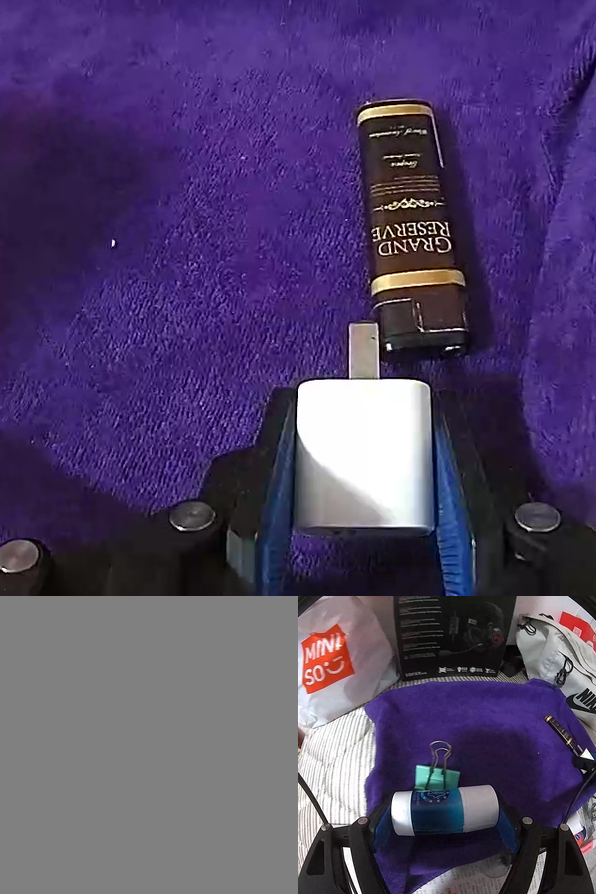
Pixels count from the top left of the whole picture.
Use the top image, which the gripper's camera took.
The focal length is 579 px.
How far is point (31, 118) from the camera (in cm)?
19.3
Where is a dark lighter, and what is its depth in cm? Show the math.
Pixel: (415, 223)
Edges: (367, 232), (452, 226)
Apparent span = √((452 - 367)² + (232 - 226)²) = 85 px
Real span ≈ 2.2 cm
Depth = focal length × real span / apparent span = 579 × 2.2 / 85 = 15.0 cm
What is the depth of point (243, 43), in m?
0.198
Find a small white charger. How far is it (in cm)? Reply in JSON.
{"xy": [365, 458], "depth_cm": 10.3}
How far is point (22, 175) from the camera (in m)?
0.179
